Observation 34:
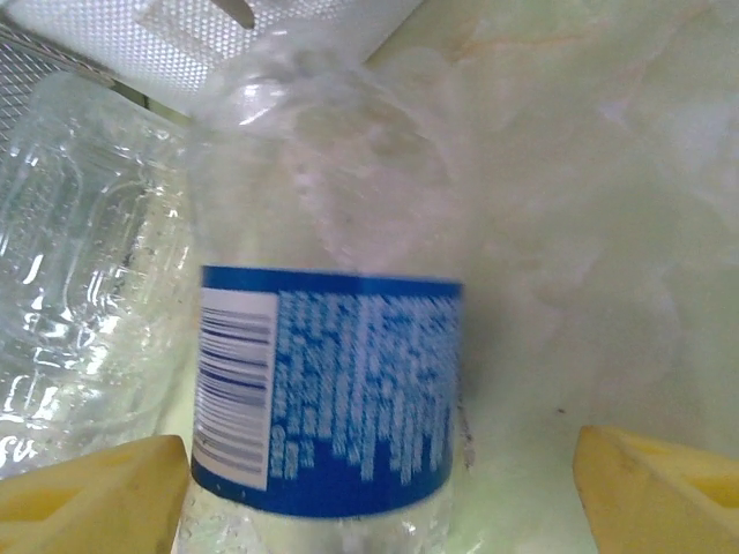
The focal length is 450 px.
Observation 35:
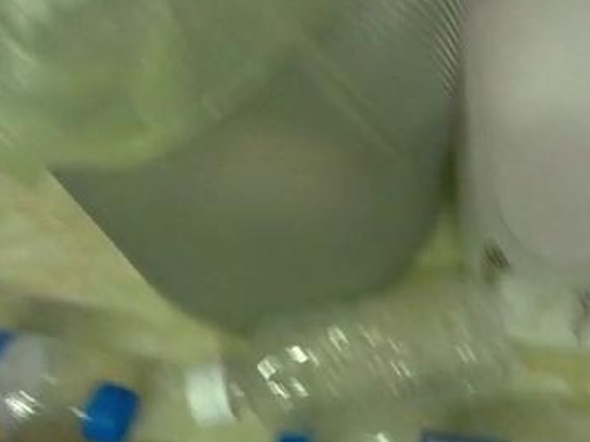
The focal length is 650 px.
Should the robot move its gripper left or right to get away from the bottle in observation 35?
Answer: Left
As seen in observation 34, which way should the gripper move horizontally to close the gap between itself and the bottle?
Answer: Left
